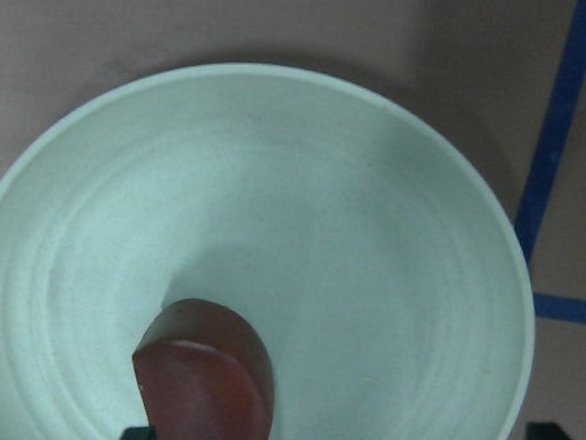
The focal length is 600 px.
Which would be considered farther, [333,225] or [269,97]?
[333,225]

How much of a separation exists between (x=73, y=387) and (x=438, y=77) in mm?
179

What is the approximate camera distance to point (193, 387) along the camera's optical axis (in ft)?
0.641

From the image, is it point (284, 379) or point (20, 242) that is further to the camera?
point (284, 379)

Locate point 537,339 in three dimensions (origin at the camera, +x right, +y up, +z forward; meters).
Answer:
(0.096, -0.047, 0.237)

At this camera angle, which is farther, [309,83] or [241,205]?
[241,205]

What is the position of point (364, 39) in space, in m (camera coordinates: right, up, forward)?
(0.024, 0.061, 0.203)

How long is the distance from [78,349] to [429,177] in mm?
146

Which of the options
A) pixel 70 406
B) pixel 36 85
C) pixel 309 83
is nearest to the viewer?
pixel 309 83

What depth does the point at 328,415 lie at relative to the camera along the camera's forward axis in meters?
0.240

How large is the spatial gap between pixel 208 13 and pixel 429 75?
0.078 meters

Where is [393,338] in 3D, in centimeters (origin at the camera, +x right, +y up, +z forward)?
(3.9, -4.5, 23.0)

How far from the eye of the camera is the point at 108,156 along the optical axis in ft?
0.667

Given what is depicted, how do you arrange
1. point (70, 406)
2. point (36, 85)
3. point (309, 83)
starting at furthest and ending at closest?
point (70, 406) → point (36, 85) → point (309, 83)

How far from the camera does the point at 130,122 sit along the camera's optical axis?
19.5 centimetres

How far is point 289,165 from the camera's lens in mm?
211

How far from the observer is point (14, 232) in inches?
7.97

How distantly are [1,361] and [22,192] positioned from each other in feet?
0.218

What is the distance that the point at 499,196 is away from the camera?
0.721ft

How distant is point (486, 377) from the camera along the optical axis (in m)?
0.222

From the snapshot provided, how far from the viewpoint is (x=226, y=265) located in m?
0.222

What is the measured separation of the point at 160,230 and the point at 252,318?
1.90 inches

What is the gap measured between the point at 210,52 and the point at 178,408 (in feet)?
0.391
